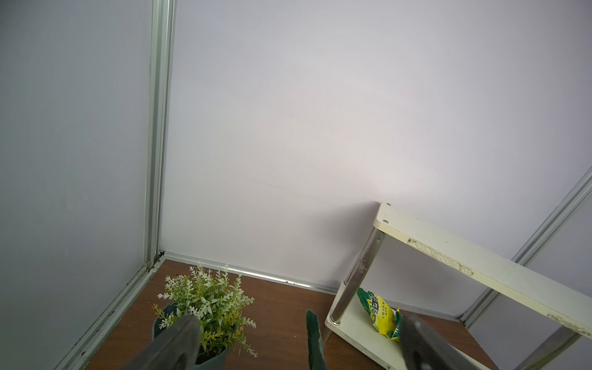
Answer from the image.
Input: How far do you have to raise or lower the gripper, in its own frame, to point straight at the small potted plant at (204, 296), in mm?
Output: down 203 millimeters
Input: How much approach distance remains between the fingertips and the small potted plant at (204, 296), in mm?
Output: approx. 180 millimeters
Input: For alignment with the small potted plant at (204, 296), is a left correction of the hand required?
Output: yes
